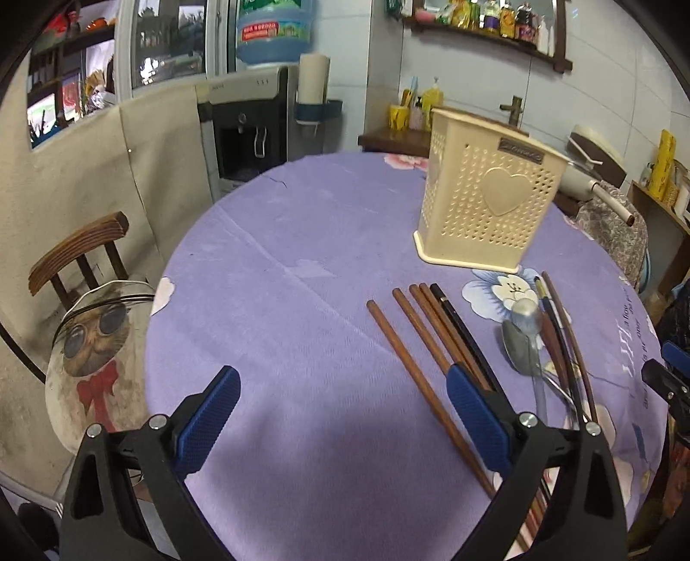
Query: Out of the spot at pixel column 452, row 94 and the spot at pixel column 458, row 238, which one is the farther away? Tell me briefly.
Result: Probably the spot at pixel column 452, row 94.
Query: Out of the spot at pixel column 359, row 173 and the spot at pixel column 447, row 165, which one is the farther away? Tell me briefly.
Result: Probably the spot at pixel column 359, row 173.
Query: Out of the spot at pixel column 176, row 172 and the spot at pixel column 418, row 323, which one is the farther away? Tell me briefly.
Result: Probably the spot at pixel column 176, row 172.
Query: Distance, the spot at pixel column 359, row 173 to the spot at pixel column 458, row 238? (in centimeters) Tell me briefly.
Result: About 27.4cm apart.
